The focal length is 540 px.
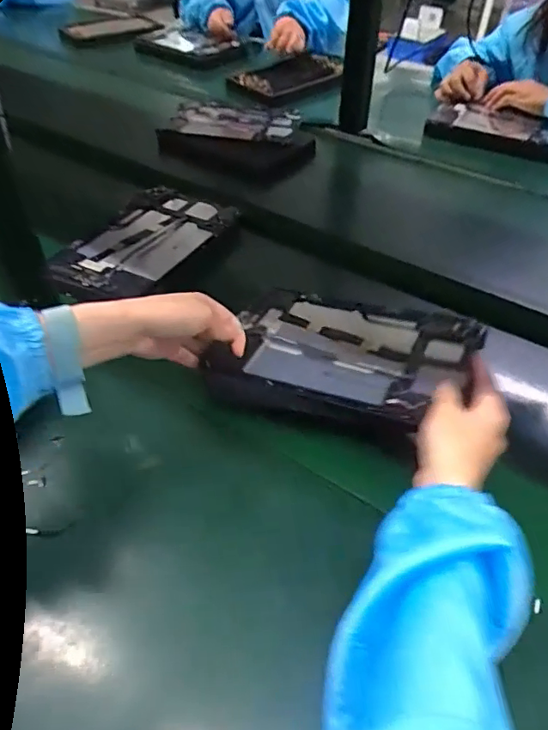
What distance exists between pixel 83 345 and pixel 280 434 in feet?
0.665

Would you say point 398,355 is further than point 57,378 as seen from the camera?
Yes

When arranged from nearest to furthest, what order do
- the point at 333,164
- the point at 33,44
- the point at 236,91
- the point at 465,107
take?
1. the point at 333,164
2. the point at 465,107
3. the point at 236,91
4. the point at 33,44

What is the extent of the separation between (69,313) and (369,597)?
0.279m

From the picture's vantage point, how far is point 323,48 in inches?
49.82

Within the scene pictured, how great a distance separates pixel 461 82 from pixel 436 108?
0.209 feet

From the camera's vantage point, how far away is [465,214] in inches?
32.78

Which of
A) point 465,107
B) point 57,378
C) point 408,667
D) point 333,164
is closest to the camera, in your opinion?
point 408,667

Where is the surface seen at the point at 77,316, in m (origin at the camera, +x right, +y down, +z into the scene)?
(-0.143, -0.035, 0.396)

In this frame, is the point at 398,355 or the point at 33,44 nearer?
the point at 398,355

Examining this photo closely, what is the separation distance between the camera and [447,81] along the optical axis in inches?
42.39

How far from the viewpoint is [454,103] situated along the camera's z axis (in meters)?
1.051

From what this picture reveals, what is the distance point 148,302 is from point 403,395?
0.225m

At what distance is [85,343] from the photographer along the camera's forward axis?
40.7 centimetres

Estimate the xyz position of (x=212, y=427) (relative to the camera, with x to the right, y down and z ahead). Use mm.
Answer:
(-59, 59, 519)

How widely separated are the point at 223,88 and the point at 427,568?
1.133 meters

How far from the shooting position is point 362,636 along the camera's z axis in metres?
0.326

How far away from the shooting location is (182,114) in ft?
3.518

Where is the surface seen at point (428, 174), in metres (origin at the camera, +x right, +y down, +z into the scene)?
(0.258, -0.319, 0.913)

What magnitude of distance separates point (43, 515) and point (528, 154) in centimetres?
92.9

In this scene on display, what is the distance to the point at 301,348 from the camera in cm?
53.2

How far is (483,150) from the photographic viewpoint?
94.6 cm

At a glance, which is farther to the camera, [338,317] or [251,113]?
[251,113]
